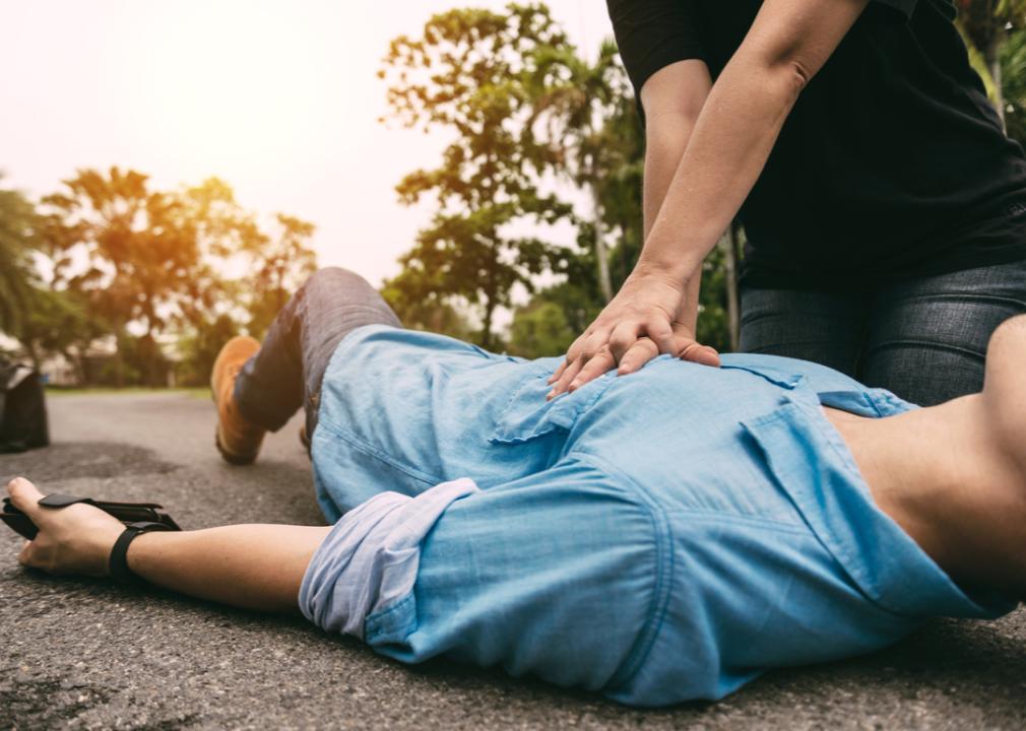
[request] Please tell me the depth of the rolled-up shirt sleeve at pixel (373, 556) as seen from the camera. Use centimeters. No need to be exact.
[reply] It's about 85 cm away.
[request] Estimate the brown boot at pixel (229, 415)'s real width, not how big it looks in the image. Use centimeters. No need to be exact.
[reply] Around 10 cm, I'd say.
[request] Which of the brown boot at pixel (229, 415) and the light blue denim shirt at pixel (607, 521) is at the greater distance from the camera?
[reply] The brown boot is more distant.
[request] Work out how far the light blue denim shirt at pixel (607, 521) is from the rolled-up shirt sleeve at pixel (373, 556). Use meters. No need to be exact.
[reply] Straight line: 0.20 m.
